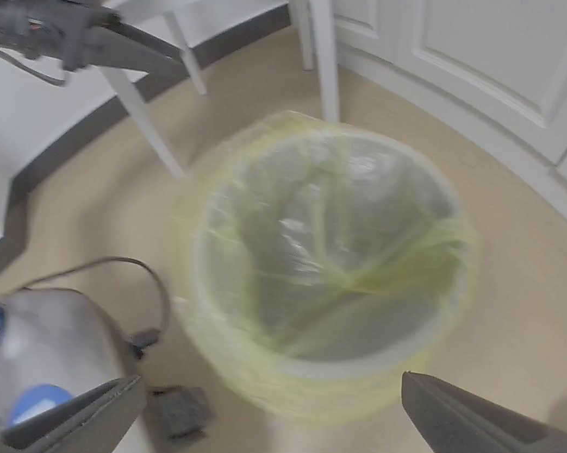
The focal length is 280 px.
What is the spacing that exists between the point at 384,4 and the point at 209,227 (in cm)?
57.5

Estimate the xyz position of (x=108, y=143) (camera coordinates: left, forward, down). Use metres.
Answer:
(0.569, 0.811, -0.278)

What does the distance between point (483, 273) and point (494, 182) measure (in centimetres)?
20.2

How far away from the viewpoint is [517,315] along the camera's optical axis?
1.163ft

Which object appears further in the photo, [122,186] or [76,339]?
[122,186]

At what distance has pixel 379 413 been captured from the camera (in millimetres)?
330

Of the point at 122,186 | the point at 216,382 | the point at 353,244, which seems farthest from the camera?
the point at 122,186

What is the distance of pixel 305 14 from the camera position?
640 millimetres

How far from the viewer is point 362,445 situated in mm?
309

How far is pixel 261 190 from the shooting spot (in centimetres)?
27.2

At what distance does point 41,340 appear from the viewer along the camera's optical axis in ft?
0.639

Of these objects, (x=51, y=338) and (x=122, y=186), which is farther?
(x=122, y=186)

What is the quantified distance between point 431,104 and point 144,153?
29.11 inches

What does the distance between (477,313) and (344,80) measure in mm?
654

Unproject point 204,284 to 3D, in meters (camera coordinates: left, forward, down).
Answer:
(0.061, 0.211, 0.045)

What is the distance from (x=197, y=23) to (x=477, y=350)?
1095mm

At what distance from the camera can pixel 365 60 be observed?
636mm

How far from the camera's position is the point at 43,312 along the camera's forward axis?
0.219 metres

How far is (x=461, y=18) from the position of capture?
14.42 inches

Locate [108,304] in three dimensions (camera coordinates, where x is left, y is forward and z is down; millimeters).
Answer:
(353, 497, 157)

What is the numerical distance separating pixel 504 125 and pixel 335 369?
528 millimetres

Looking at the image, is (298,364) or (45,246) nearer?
(298,364)

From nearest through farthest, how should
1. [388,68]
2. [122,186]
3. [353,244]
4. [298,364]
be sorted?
[298,364] < [353,244] < [388,68] < [122,186]
